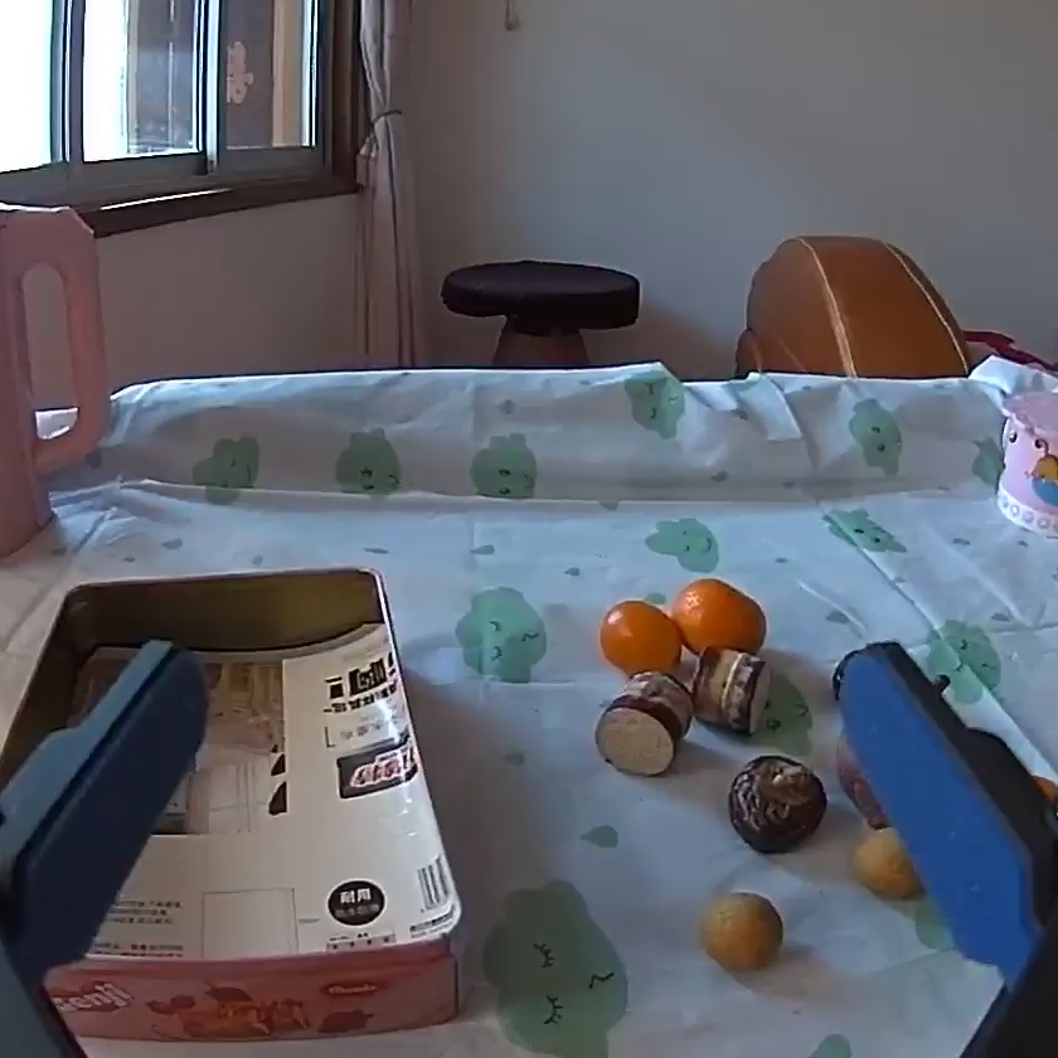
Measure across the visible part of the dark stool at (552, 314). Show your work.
True size ≈ 51.4 cm
Edge pixels: (460, 314), (636, 314)
Apparent size = 636 − 460 = 176 px
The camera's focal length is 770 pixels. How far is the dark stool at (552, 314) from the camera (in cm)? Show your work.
Distance from the camera = focal length × true size ÷ apparent size = 770 × 51.4 ÷ 176 = 224.9 cm
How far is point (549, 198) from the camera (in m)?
2.586
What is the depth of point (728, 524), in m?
0.487
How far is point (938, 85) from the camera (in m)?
2.154
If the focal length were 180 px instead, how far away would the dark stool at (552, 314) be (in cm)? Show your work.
Distance from the camera = focal length × true size ÷ apparent size = 180 × 51.4 ÷ 176 = 52.6 cm
